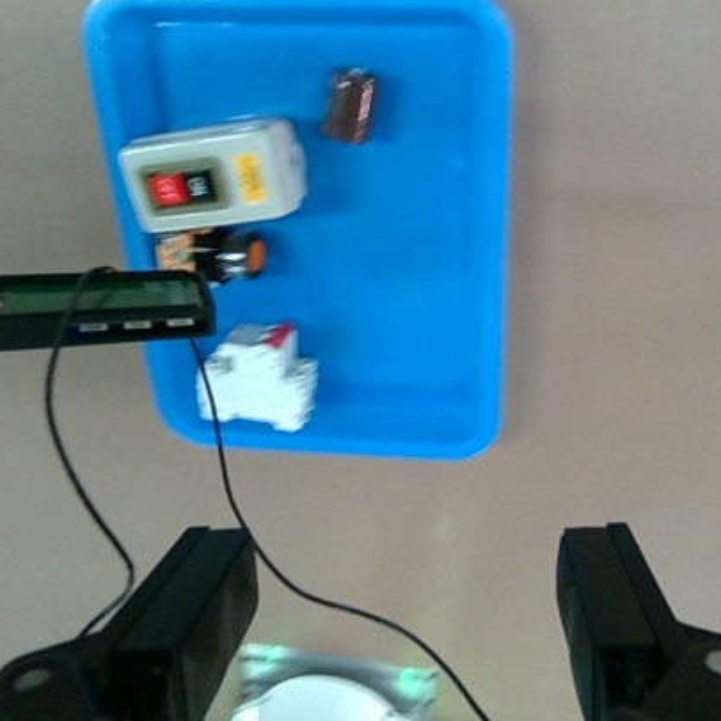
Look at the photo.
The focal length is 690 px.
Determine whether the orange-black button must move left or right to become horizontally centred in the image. right
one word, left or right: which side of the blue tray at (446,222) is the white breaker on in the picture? left
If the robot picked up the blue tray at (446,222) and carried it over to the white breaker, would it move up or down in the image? down
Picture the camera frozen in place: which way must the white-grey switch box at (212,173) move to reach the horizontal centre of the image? right
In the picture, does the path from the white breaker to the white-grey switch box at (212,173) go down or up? up
